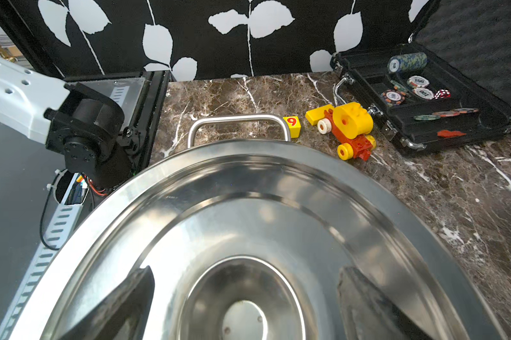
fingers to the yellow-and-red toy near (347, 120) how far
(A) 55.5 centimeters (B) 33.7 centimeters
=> B
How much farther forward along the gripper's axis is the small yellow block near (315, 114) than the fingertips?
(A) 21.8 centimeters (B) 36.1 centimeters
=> B
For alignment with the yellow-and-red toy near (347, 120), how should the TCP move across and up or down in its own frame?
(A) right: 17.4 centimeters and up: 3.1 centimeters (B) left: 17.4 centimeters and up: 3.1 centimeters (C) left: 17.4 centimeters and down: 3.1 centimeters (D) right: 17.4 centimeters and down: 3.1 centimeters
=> D
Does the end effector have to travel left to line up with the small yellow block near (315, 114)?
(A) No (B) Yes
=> A
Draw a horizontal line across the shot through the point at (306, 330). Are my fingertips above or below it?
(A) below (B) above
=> B
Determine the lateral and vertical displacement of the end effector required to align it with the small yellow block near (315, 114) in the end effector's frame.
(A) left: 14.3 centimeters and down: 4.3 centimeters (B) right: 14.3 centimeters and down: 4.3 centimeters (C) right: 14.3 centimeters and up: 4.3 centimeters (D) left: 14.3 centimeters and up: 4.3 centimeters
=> B
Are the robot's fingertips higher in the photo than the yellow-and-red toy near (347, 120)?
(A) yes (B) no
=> B
